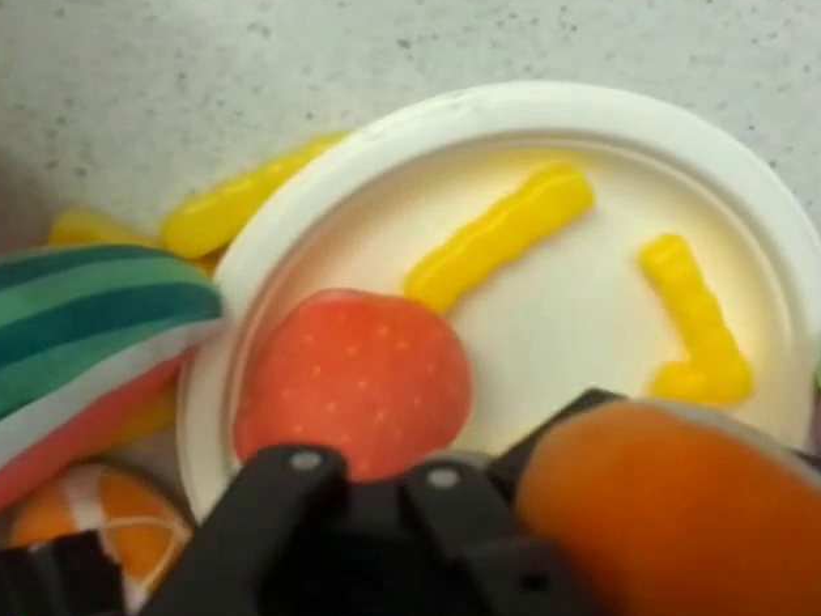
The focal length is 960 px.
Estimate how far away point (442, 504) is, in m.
0.119
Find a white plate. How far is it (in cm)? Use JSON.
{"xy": [582, 321], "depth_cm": 25.8}
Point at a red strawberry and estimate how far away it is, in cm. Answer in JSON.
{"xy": [360, 389], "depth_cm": 21.1}
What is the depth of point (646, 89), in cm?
24.1
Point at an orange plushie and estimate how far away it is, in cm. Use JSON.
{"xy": [701, 530], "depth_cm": 11.3}
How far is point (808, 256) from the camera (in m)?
0.244
